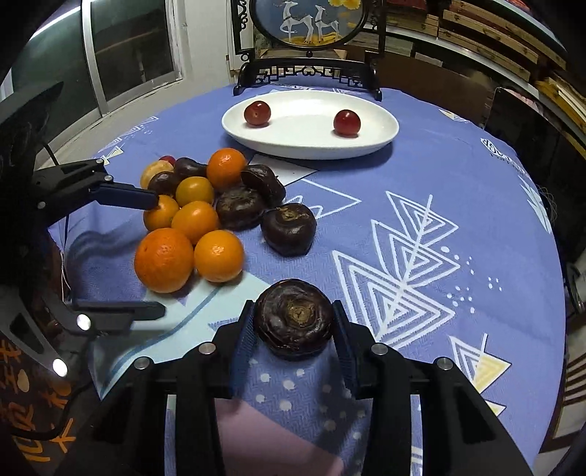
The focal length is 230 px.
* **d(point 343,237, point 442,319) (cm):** 10
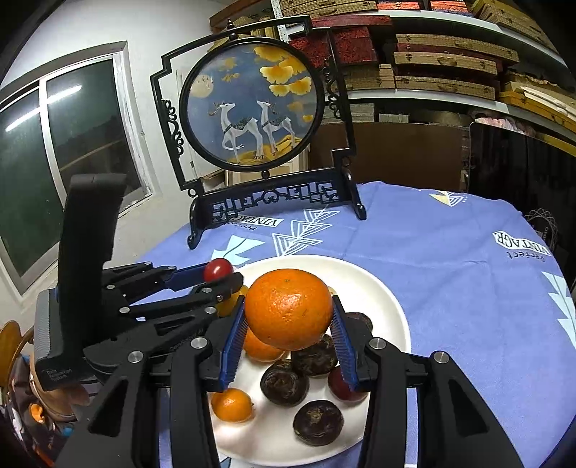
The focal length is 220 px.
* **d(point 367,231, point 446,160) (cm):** 81
